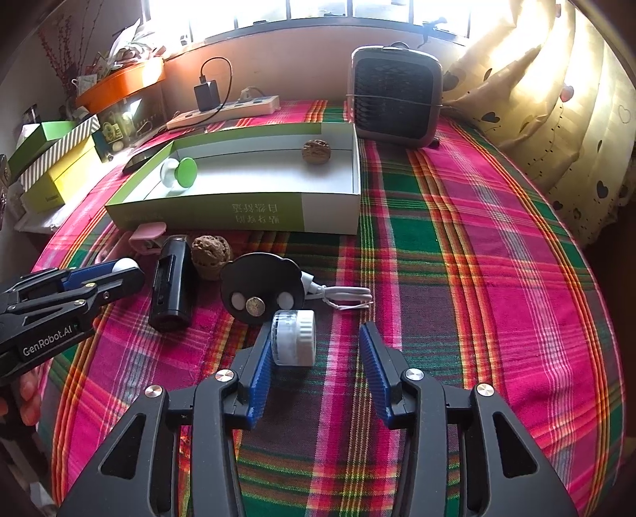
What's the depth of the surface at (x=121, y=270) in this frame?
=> About 12.8 centimeters.
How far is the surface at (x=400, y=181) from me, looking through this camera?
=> About 22.2 centimeters.
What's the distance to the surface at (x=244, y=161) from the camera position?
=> About 25.5 centimeters.
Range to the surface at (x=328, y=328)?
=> About 13.1 centimeters.
